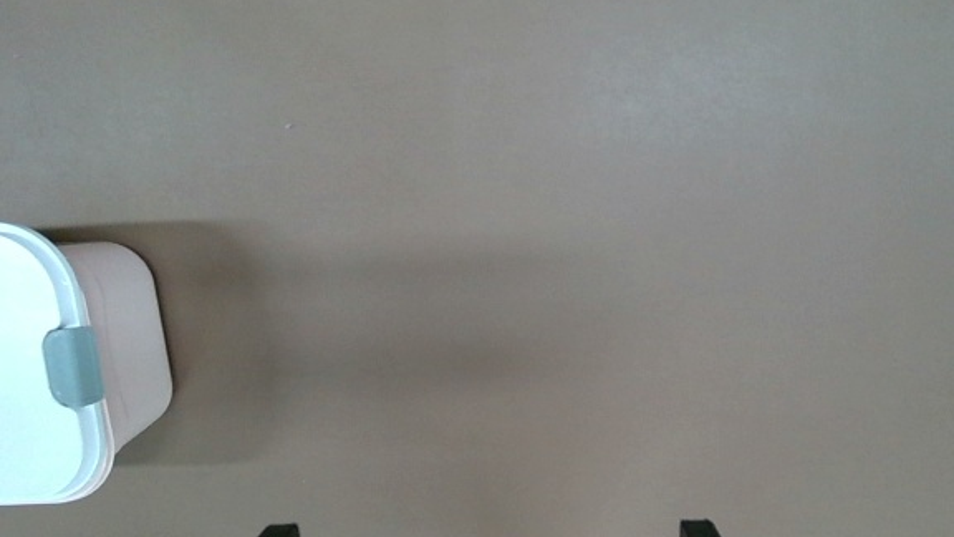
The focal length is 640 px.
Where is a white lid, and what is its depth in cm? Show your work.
Location: (57, 454)
Edges: (56, 249), (56, 501)
Size in pixels = 501 - 249 = 252 px
Actual size ≈ 21.5 cm
Depth = focal length × actual size / size in pixels = 640 × 21.5 / 252 = 54.6 cm
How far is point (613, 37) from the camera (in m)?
0.572
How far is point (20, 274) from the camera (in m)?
0.499
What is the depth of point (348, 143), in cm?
61.1
